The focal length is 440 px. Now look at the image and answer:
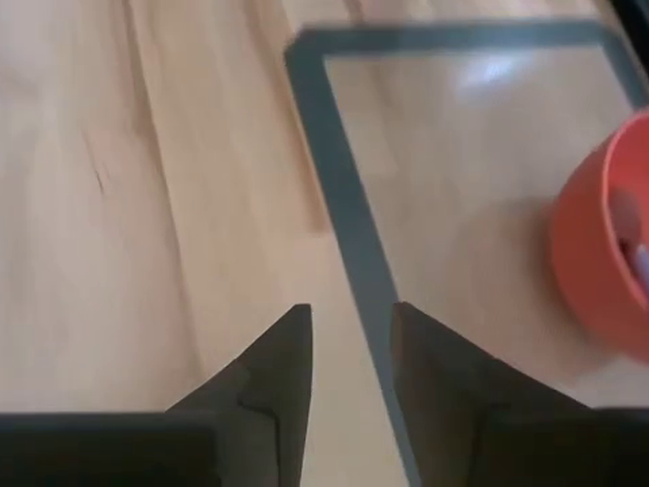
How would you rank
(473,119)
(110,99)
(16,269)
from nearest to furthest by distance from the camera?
(16,269) < (110,99) < (473,119)

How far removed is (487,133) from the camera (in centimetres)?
29.4

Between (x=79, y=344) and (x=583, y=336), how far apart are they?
276 mm

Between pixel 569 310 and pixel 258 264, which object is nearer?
pixel 258 264

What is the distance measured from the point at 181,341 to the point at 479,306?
0.535 ft

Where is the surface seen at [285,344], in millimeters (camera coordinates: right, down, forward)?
(-7, 18, 80)

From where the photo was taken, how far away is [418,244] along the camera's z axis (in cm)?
25.4

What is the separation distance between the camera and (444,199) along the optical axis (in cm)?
26.8

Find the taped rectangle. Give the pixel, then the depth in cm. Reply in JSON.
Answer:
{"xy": [349, 244], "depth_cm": 24.1}

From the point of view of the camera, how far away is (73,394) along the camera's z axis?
0.18 m

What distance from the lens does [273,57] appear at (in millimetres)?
264

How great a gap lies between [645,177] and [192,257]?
10.92 inches

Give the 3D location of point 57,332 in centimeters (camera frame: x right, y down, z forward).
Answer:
(-11.8, 3.9, 18.9)

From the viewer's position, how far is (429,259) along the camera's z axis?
0.25 meters

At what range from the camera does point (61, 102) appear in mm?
219

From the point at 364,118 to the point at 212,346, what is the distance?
16.0 cm

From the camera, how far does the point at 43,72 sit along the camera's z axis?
221mm

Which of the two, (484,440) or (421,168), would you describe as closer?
(484,440)
